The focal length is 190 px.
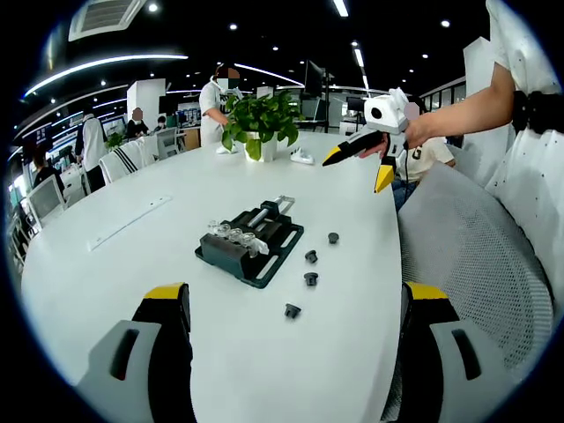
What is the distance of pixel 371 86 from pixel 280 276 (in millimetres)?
6571

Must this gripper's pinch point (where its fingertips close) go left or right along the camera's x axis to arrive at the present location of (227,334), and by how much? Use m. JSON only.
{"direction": "left", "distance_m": 0.074}

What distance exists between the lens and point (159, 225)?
0.341 m

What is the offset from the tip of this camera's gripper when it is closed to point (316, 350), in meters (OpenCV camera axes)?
(0.023, 0.091, 0.036)

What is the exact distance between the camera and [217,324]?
6.79 inches

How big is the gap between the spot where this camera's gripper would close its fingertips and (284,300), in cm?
11.2

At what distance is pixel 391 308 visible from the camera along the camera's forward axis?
18.8 cm

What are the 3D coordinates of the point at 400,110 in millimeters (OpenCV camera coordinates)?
(194, -172, 258)

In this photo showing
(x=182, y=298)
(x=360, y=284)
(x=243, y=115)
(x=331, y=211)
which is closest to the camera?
(x=182, y=298)

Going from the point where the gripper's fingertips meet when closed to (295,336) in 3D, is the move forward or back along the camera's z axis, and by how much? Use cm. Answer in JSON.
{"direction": "forward", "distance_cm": 5.2}

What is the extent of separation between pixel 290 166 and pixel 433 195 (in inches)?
20.19

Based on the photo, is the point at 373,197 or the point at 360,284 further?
the point at 373,197

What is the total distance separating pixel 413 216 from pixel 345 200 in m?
0.178

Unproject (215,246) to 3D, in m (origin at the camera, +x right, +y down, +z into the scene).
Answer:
(-0.103, 0.053, 0.235)

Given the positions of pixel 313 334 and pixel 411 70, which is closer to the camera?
pixel 313 334

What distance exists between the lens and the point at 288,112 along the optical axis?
663 mm

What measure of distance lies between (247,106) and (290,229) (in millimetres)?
568

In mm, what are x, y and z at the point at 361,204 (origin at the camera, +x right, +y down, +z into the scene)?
(174, -6, 440)

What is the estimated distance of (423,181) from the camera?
33.9 centimetres

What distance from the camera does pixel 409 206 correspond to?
0.363 metres

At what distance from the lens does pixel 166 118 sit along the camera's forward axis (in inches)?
112.54

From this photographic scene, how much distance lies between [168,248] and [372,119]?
444 mm

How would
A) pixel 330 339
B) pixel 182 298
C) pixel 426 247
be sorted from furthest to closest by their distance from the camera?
pixel 426 247, pixel 330 339, pixel 182 298

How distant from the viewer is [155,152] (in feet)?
2.900

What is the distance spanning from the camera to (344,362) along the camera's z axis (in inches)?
5.32

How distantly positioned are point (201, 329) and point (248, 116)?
688 millimetres
